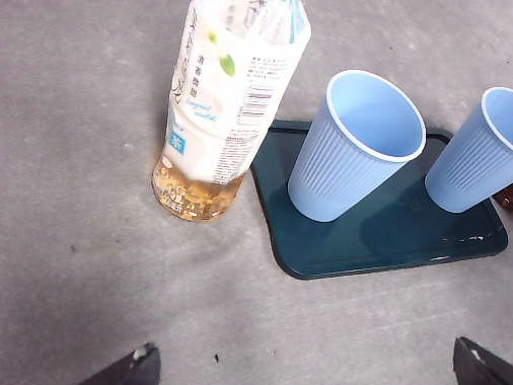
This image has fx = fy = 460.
Operator: Approach-axis distance from fingertips to the tray at pixel column 382, row 237, please.
Options: 97 millimeters | 510 millimeters | 294 millimeters | 169 millimeters
Robot: 294 millimeters
Operator: Tell me the sideways offset of the tray at pixel column 382, row 237 relative to the end effector.
Options: right 68 millimeters | left 68 millimeters
Robot: right 68 millimeters
